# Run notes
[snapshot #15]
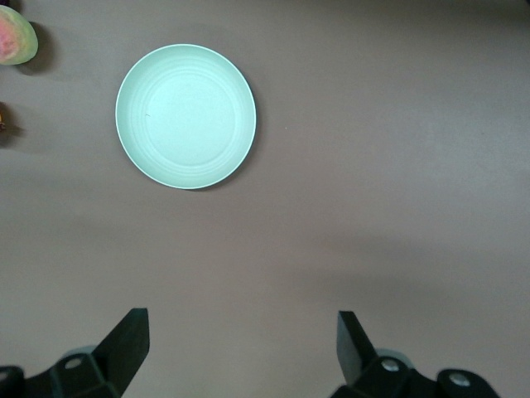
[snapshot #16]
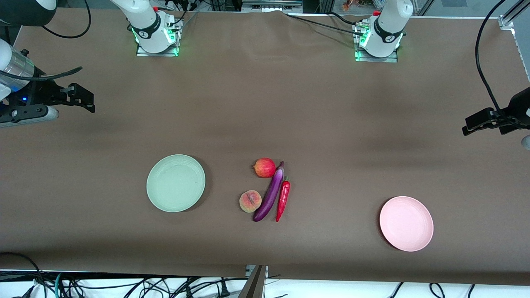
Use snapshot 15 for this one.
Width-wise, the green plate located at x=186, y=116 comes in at 230 mm.
